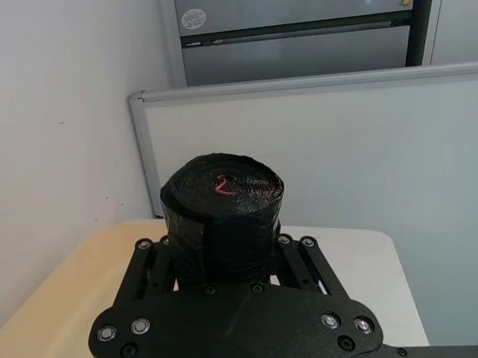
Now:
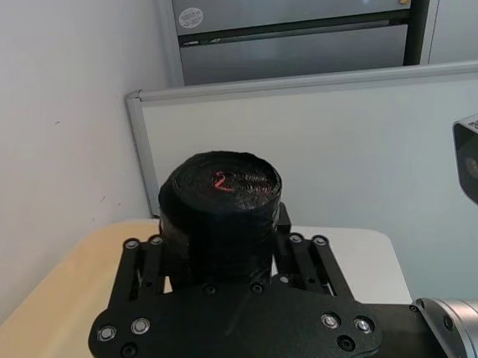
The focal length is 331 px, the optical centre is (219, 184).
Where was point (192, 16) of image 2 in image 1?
[194, 17]
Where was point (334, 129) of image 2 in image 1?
[336, 130]
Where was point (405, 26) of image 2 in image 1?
[407, 27]
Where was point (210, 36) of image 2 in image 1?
[213, 37]
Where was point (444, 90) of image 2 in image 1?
[446, 91]
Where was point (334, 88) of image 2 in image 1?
[336, 89]
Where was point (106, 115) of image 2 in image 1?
[109, 116]
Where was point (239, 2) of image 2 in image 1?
[242, 3]
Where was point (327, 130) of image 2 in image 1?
[329, 130]
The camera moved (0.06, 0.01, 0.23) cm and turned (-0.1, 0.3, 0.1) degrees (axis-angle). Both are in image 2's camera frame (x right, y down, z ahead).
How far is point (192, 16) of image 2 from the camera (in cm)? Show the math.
In image 1: (194, 17)
Lens distortion: small
With the camera's turn undone = (194, 17) rotated by (0.1, -0.3, -0.1) degrees = (192, 16)
Disparity in x = 192 - 192 = 0 px, too small to triangulate
Depth by eye ~ 105.6 cm
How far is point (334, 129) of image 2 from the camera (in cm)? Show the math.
In image 1: (336, 130)
Lens distortion: small
With the camera's turn undone = (336, 130) rotated by (0.1, -0.3, -0.1) degrees = (334, 129)
Disparity in x = 334 - 334 = 0 px, too small to triangulate
Depth by eye ~ 68.7 cm
